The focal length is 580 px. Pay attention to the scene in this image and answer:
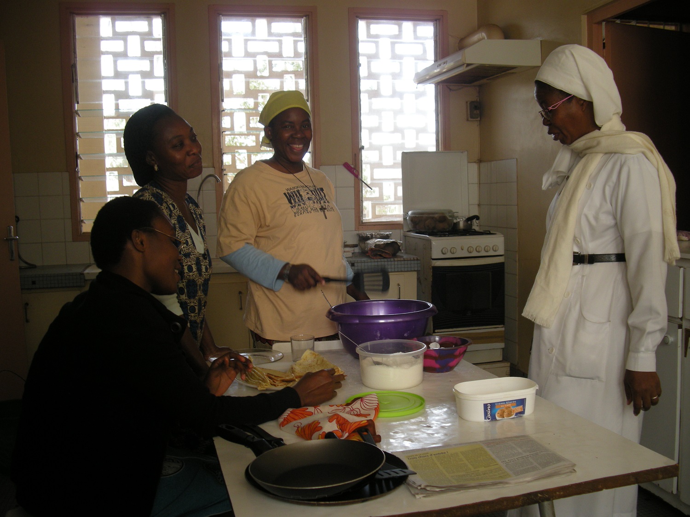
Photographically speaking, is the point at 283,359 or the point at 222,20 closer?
the point at 283,359

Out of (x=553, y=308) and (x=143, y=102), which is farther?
(x=143, y=102)

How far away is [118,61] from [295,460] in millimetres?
3869

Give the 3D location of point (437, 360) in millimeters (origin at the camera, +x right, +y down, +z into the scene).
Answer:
(267, 294, 1658)

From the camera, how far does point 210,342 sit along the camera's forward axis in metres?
2.04

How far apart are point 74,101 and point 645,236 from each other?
384cm

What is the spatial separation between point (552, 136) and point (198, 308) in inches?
104

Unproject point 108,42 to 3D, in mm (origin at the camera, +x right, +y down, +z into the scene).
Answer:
(-1696, -1552, 4129)

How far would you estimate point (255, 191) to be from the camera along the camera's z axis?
7.33 feet

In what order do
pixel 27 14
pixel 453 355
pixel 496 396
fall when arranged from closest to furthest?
pixel 496 396 → pixel 453 355 → pixel 27 14

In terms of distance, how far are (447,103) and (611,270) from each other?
10.2ft

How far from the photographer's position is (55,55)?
402 centimetres

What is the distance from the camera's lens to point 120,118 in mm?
4145

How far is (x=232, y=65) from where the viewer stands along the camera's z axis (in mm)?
4258

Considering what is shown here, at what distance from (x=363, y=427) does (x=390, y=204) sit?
11.5 feet

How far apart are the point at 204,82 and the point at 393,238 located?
71.8 inches

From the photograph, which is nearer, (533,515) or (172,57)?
(533,515)

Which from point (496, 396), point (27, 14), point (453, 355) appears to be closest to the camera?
point (496, 396)

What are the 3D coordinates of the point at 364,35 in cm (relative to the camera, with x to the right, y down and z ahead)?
(15, -173, 446)

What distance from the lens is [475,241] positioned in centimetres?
388

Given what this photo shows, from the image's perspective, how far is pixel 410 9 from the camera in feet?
14.6

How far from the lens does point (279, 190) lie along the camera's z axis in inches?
89.2

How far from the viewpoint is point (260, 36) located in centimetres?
429
